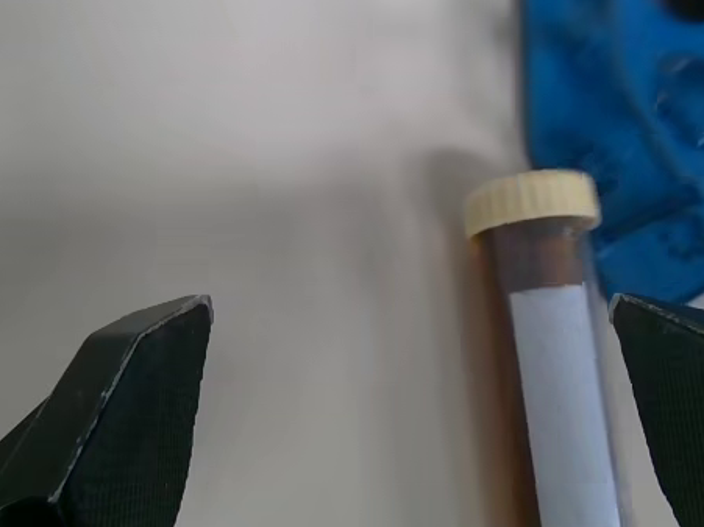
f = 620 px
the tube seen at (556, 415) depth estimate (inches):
6
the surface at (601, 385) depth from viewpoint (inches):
6
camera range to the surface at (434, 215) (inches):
7
